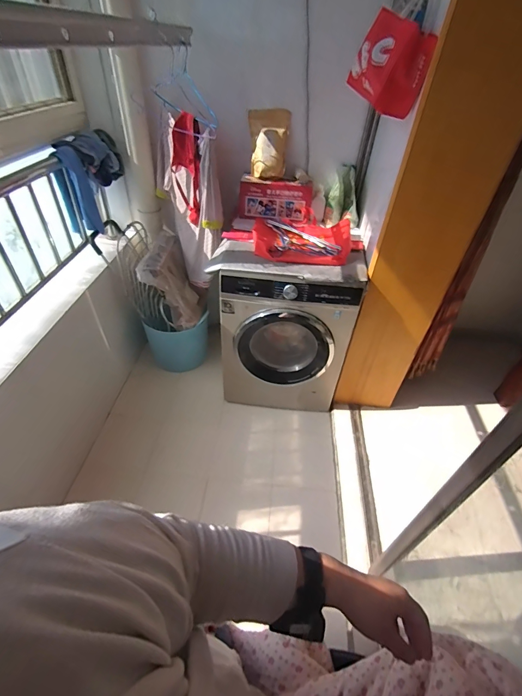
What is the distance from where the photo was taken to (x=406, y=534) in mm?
988

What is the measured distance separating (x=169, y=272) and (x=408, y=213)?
1.096 m

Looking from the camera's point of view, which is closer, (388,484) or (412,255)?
(412,255)

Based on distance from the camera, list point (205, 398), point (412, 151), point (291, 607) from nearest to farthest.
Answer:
point (291, 607) → point (412, 151) → point (205, 398)

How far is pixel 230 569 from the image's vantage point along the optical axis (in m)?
0.366

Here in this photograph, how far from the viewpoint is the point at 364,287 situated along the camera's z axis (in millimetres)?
1343

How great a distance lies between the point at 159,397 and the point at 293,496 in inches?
34.34

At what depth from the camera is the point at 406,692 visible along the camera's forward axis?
20.15 inches

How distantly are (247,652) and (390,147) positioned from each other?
183.9cm

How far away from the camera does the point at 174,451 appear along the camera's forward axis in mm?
1662

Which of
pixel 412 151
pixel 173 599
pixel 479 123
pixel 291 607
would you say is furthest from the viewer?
pixel 412 151

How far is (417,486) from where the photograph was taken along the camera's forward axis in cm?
220.1

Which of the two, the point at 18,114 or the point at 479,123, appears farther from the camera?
the point at 18,114

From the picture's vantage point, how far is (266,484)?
5.121 feet

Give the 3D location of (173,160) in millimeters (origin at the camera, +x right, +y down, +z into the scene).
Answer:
(-395, -843, 1509)

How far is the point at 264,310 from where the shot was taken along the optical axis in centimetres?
146.0

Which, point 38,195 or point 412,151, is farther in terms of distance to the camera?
point 38,195

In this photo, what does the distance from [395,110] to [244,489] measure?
5.124ft

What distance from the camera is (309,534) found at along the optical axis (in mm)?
1396

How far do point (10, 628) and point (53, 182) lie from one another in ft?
5.010

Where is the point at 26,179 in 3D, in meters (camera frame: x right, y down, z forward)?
(-0.818, -0.588, 1.172)

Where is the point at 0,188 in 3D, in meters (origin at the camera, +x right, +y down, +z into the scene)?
(-0.846, -0.518, 1.093)

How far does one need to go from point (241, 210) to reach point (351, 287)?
71.7cm
